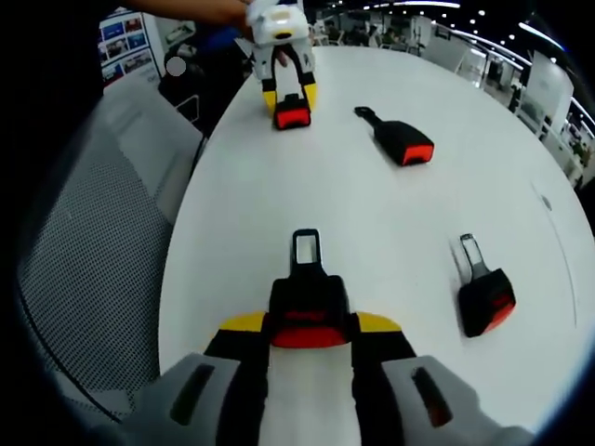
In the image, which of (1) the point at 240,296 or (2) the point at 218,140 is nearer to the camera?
(1) the point at 240,296

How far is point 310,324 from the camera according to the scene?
10.3 centimetres

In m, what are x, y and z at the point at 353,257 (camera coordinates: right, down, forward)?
(0.038, 0.024, 0.150)

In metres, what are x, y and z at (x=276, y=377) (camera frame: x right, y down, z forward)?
(-0.020, 0.106, 0.108)

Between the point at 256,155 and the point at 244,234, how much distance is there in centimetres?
11.6

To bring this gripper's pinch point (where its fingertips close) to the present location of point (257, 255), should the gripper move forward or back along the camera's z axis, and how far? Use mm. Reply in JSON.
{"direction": "forward", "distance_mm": 35}

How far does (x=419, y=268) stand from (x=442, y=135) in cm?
24.5

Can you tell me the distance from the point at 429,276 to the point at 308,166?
164mm

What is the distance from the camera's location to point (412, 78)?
428 mm

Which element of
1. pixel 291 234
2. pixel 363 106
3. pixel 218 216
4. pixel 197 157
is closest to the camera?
pixel 291 234

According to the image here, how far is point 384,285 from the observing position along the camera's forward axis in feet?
0.45

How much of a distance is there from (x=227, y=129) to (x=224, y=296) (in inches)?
10.92

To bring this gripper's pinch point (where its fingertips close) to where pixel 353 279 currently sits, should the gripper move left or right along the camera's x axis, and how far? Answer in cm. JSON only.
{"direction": "right", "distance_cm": 3.2}

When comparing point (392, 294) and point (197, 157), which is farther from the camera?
point (197, 157)

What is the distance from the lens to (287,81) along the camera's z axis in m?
0.42

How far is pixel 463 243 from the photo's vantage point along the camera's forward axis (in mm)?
139

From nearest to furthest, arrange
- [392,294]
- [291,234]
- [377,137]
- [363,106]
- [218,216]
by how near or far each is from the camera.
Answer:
[392,294] < [291,234] < [218,216] < [377,137] < [363,106]

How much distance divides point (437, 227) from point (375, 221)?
6.4 centimetres

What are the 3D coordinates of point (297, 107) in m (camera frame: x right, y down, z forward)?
(-0.010, -0.167, 0.236)

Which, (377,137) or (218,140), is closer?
(377,137)

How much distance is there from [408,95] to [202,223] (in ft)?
1.58

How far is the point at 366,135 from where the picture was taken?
0.24m

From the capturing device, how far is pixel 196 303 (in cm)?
14.1

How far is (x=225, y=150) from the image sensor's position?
9.96 inches

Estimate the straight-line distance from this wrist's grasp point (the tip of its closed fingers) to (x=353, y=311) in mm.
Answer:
31

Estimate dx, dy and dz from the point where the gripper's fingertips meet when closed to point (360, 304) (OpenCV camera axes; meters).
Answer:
(0.036, -0.006, 0.005)

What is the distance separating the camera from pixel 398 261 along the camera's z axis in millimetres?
144
